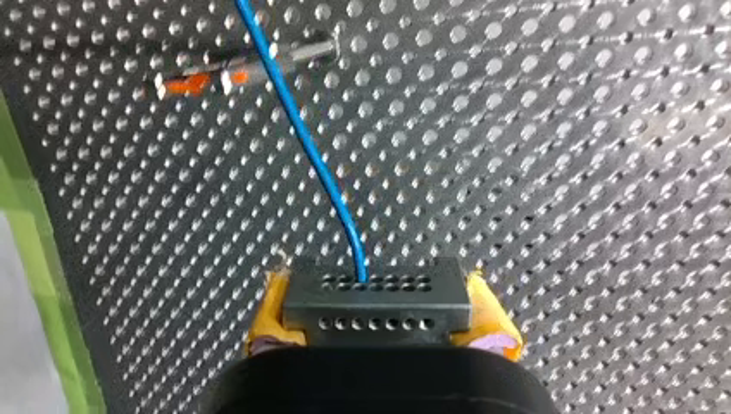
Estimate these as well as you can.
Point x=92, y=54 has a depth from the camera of 36cm.
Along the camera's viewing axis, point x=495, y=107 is 31cm out.
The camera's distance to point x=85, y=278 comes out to 44cm.
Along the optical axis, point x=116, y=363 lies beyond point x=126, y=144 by 9cm.
